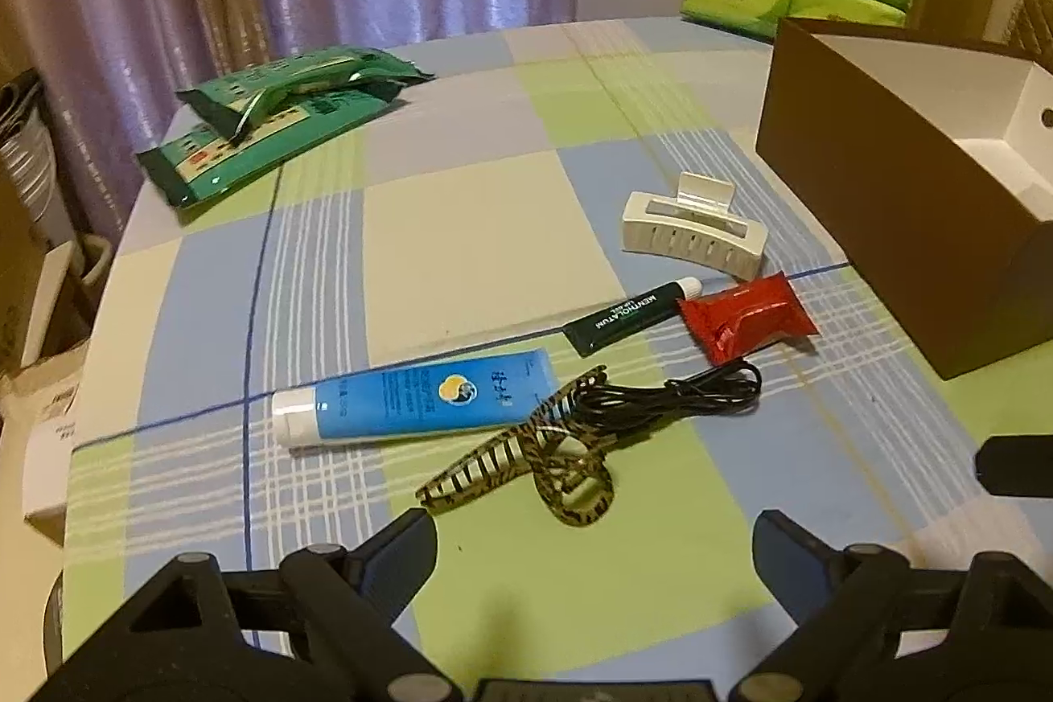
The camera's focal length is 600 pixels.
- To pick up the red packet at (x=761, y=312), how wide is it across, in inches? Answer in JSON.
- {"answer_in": 1.4}
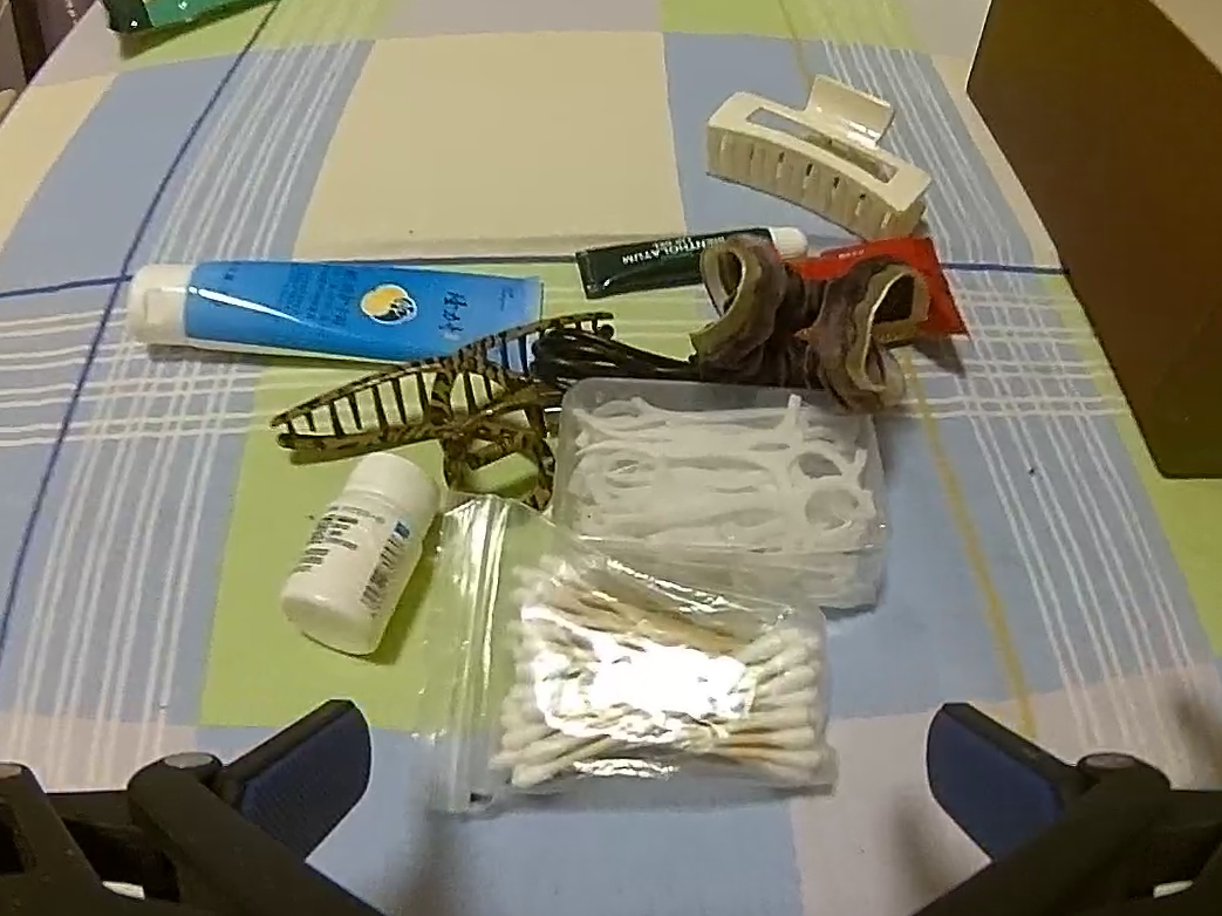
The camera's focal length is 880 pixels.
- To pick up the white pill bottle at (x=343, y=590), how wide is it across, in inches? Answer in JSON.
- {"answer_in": 1.1}
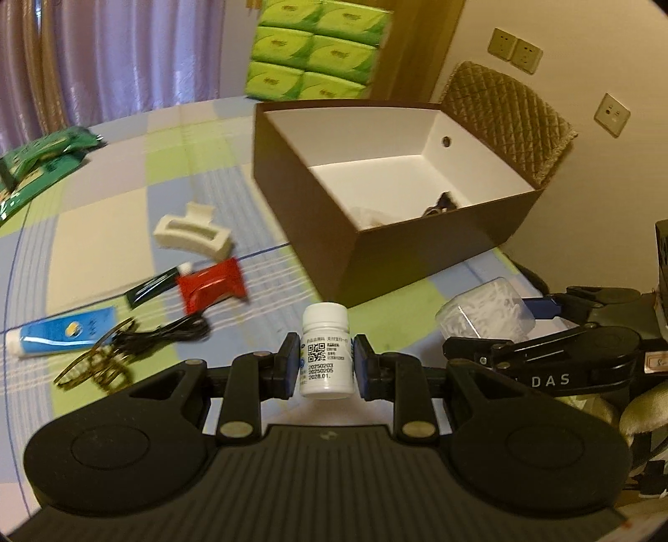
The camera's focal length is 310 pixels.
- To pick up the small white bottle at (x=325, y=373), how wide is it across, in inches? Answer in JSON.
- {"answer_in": 0.9}
